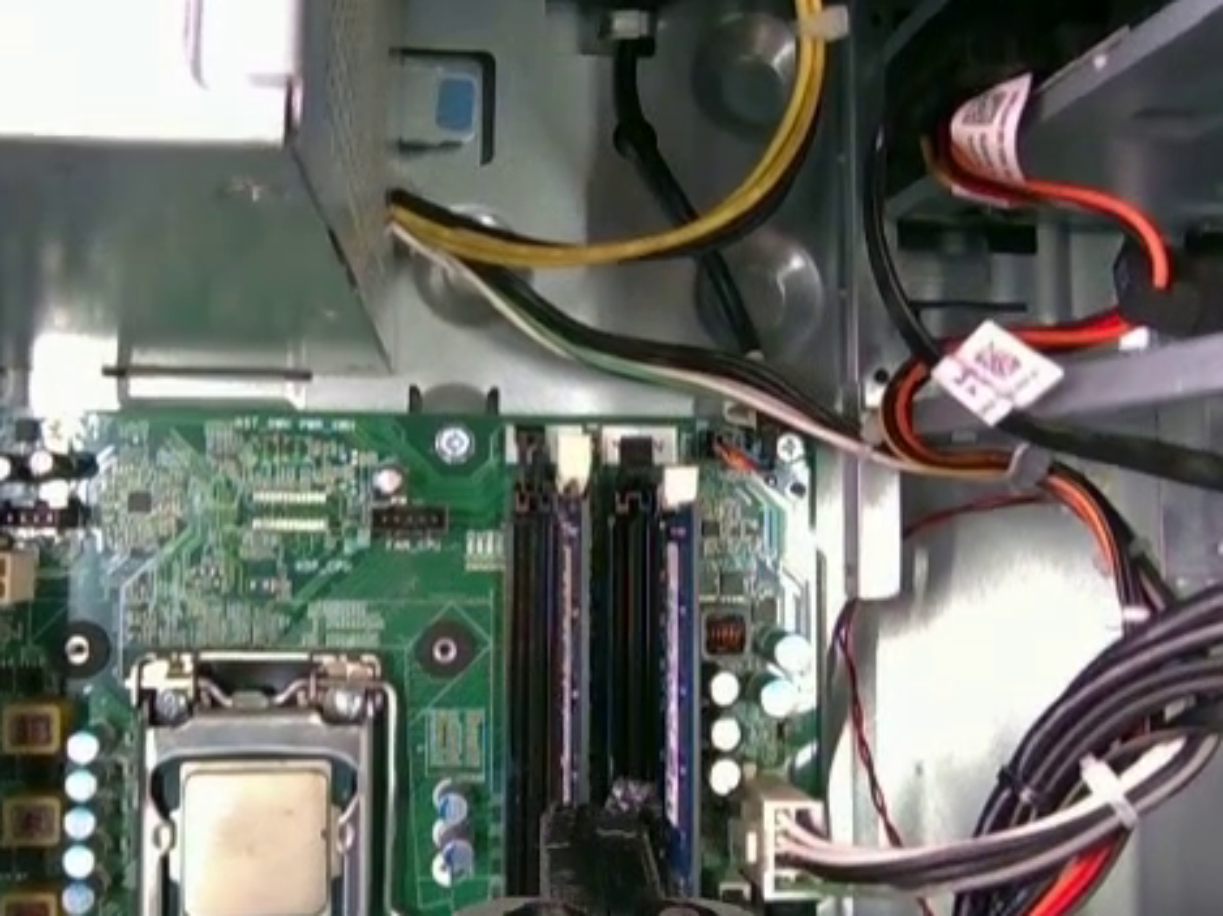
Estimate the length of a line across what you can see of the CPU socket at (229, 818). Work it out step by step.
Real size ≈ 4.9 cm
Edge pixels: (139, 820), (389, 815)
Size in pixels = √((389 - 139)² + (820 - 815)²) = 250 px
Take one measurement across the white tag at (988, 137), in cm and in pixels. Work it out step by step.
Real size ≈ 1.4 cm
Edge pixels: (986, 176), (991, 90)
Size in pixels = √((991 - 986)² + (176 - 90)²) = 86 px
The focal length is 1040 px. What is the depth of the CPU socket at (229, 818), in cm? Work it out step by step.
Distance from the camera = focal length × real size / size in pixels = 1040 × 4.9 / 250 = 20.4 cm
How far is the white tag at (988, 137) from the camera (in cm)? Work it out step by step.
Distance from the camera = focal length × real size / size in pixels = 1040 × 1.4 / 86 = 16.9 cm
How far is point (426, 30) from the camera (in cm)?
23.5
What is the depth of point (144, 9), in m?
0.078
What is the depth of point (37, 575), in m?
0.211
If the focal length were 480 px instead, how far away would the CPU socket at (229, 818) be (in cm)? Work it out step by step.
Distance from the camera = focal length × real size / size in pixels = 480 × 4.9 / 250 = 9.4 cm
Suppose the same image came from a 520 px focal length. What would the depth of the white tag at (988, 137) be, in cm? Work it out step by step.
Distance from the camera = focal length × real size / size in pixels = 520 × 1.4 / 86 = 8.5 cm
